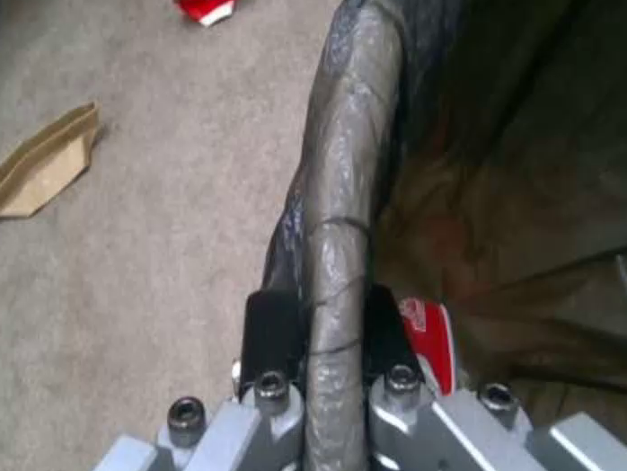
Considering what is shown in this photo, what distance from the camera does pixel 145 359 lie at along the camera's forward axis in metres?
0.53

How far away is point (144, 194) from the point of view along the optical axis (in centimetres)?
66.8

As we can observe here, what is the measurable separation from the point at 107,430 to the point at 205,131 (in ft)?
1.32

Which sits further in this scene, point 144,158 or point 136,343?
point 144,158

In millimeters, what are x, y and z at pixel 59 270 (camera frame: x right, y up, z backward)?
(-360, -36, -589)

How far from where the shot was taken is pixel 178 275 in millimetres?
596

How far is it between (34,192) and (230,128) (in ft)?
1.04

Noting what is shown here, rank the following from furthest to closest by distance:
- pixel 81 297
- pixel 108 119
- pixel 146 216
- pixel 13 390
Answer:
pixel 108 119
pixel 146 216
pixel 81 297
pixel 13 390

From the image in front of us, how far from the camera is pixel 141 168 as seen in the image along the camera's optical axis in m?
0.69

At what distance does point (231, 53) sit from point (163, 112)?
0.567 ft

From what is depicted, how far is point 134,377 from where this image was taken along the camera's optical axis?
51.8 cm

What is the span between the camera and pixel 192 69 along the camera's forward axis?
832mm

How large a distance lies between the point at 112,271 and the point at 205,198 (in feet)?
0.52

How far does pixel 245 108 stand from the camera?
777 mm

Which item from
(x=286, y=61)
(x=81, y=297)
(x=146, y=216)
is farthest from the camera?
(x=286, y=61)

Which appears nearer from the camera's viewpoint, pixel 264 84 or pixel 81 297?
pixel 81 297

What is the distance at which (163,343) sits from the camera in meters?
0.54

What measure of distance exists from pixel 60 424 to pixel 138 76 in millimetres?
514

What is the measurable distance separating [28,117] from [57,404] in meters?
0.45

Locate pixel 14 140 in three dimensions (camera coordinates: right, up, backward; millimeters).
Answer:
(-517, 124, -718)

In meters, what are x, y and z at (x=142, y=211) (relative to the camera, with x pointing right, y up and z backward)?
(-0.261, 0.027, -0.649)

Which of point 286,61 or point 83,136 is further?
point 286,61

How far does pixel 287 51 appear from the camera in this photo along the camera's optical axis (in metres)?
0.86
